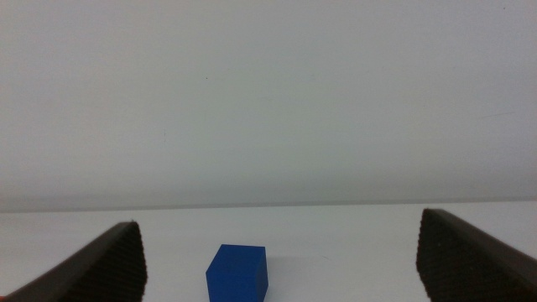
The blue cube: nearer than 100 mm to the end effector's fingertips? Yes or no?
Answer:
No
